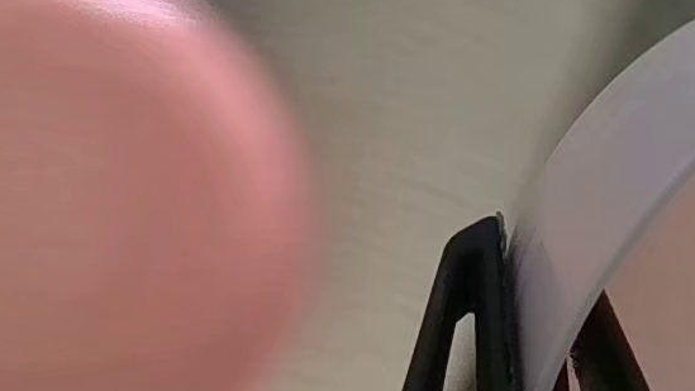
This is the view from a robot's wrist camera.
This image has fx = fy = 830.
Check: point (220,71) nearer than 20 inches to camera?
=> Yes.
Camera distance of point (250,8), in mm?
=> About 323 millimeters.
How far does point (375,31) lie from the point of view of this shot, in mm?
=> Around 330 millimeters.
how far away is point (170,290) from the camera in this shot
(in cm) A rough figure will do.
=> Point (170,290) sits about 33 centimeters away.
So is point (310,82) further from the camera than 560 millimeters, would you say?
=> No.
